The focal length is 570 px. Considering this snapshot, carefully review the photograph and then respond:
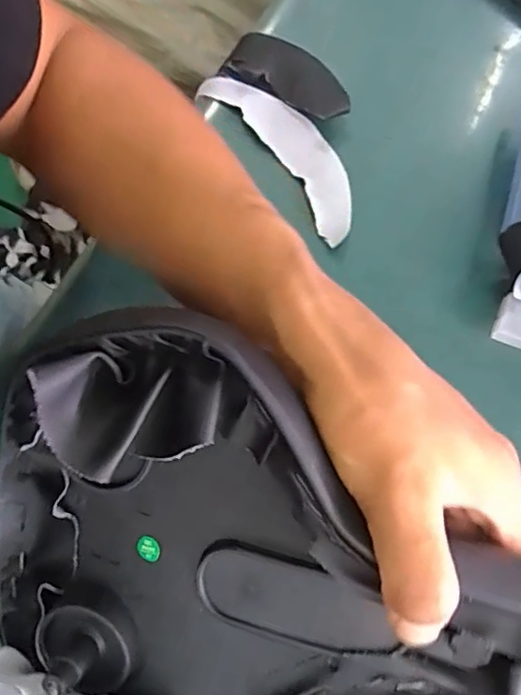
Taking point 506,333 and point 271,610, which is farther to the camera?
point 506,333

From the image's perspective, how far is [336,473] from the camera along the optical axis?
17.7 cm

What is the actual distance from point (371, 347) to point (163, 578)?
0.390 feet

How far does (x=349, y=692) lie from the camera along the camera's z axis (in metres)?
0.19

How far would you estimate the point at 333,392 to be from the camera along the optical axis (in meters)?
0.18

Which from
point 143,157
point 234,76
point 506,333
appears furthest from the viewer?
point 234,76

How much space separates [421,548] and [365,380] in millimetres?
52

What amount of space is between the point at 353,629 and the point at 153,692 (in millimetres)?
86

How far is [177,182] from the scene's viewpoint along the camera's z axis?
232 mm

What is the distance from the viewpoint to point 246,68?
1.176 feet

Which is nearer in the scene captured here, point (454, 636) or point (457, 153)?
point (454, 636)

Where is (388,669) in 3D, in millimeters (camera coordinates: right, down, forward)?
(44, 112, 192)

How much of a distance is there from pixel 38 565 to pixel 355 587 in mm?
135

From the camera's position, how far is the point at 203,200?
0.22 metres

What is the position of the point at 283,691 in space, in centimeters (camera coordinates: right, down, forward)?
(0.8, 12.4, 19.7)

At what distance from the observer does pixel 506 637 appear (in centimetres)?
18.5

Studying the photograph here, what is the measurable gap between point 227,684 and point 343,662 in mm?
46

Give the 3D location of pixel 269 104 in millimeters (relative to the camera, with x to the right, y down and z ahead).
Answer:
(4, -146, 361)

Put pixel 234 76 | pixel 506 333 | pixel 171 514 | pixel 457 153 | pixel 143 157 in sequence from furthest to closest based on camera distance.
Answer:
pixel 457 153
pixel 234 76
pixel 506 333
pixel 143 157
pixel 171 514

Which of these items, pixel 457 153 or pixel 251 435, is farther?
pixel 457 153

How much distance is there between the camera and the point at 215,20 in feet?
2.83

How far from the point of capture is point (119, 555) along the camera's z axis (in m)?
0.22

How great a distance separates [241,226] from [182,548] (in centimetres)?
12.2
